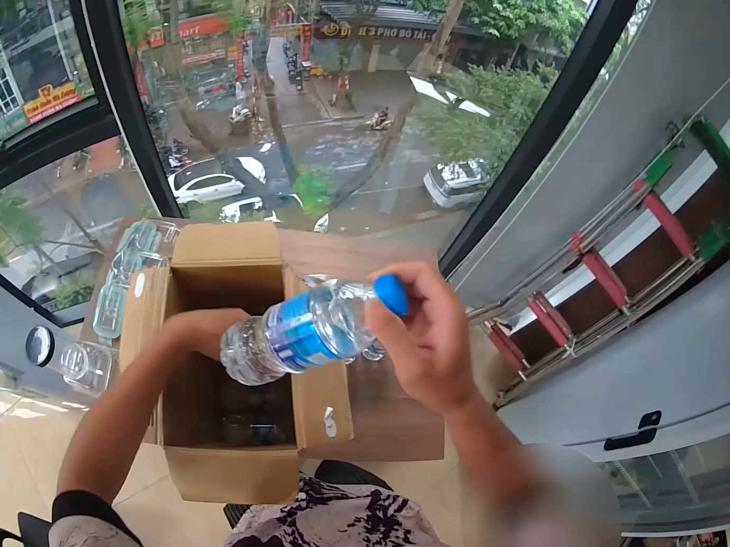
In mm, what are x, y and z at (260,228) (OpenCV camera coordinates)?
(-149, -65, 449)

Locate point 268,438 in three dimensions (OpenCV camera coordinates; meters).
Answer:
(-0.192, 0.339, 0.585)

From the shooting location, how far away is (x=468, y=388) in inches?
9.55

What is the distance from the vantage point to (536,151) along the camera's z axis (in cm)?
83.2

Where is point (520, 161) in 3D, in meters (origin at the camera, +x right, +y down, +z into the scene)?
(0.498, -0.350, 0.909)

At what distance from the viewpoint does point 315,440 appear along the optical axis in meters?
0.34

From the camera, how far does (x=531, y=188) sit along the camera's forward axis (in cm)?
89.1

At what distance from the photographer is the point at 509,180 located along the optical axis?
0.97 metres

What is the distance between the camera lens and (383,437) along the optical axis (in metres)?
0.67

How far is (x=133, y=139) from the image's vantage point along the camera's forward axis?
643mm

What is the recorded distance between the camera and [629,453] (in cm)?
48.3

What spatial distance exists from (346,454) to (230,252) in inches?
17.47

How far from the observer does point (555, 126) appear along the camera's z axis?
2.404 feet

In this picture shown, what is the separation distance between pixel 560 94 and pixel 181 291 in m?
0.97

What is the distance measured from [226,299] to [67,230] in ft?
29.39

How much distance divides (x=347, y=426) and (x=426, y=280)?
240 mm
